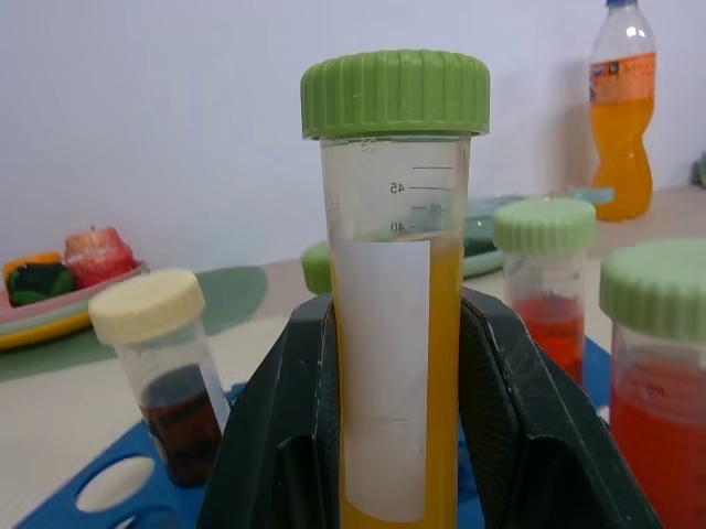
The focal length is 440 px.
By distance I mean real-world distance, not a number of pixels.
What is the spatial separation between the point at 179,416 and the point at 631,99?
0.519 metres

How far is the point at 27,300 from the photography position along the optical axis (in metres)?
0.431

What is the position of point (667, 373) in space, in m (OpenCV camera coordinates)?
(0.069, 0.023, 0.096)

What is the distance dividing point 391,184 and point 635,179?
20.65 inches

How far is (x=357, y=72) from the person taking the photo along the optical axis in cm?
6.6

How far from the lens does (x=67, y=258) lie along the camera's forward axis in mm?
498

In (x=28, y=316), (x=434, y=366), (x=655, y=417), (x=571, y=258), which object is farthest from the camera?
(x=28, y=316)

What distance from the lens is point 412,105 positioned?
6.6 cm

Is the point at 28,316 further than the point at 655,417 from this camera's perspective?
Yes

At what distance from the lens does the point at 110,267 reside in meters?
0.501

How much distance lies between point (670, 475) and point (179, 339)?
143mm

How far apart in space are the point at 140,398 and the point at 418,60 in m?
0.144

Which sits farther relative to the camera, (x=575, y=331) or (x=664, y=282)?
(x=575, y=331)

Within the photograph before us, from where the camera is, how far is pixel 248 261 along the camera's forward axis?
22.79 inches

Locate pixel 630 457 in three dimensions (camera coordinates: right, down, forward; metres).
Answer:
(0.069, 0.048, 0.110)

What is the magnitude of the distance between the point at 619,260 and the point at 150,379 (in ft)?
0.472

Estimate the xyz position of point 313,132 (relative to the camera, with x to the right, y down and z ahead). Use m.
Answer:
(-0.007, -0.023, 0.074)

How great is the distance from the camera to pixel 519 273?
0.154 metres

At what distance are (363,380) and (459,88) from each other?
53 mm

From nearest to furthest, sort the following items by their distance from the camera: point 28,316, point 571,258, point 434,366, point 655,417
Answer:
point 434,366 < point 655,417 < point 571,258 < point 28,316

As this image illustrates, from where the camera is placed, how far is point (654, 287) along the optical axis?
9.0cm

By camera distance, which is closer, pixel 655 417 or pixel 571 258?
pixel 655 417

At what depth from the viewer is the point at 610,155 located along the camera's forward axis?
487 millimetres
